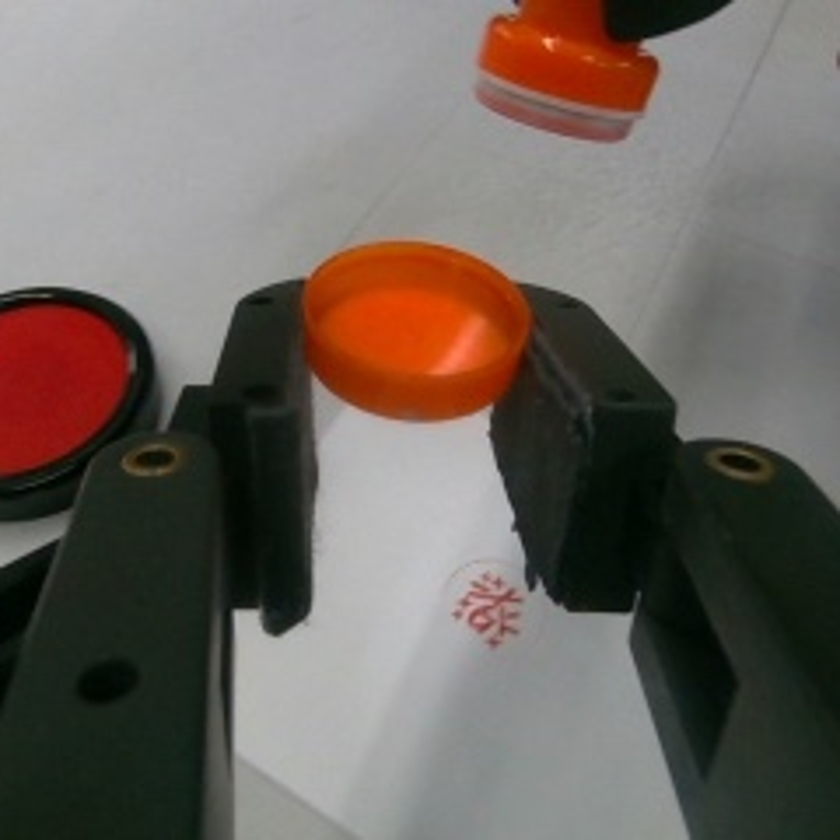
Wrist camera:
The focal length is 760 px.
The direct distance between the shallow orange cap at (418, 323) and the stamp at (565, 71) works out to 4.7 cm.
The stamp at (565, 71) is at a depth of 10.5 cm.
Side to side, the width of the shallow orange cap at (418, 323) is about 2.5 cm.
